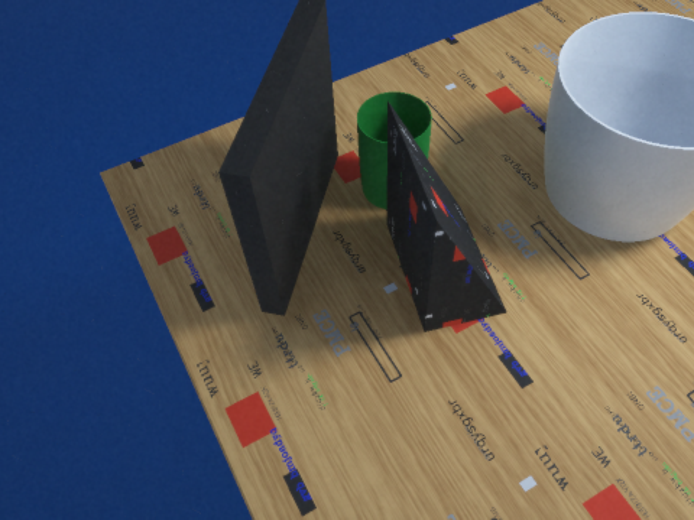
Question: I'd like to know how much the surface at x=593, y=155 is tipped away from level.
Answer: Around 87 degrees.

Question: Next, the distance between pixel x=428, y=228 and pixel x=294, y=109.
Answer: Around 15.1 centimeters.

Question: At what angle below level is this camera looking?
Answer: Around 55 degrees.

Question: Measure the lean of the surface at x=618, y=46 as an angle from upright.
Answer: Around 3 degrees.

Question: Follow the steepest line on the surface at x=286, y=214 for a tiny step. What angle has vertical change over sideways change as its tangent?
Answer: Around 90 degrees.

